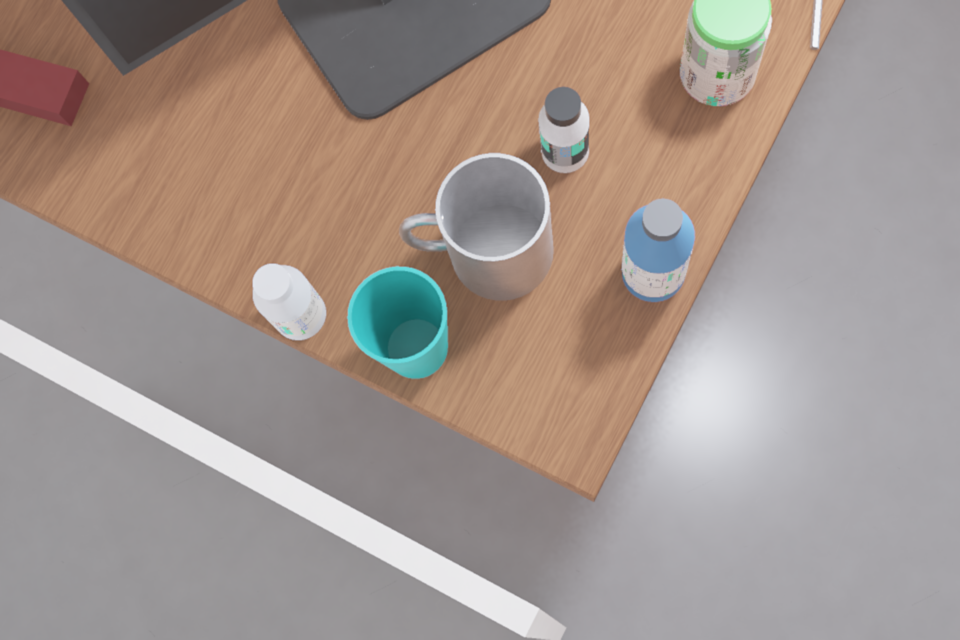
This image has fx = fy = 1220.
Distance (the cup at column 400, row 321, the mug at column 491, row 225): 0.117 m
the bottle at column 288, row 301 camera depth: 0.985 m
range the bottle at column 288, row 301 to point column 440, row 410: 0.161 m
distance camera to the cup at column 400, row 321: 1.049 m
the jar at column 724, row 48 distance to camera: 0.981 m
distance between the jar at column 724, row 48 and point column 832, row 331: 0.898 m
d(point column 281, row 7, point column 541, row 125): 0.296 m
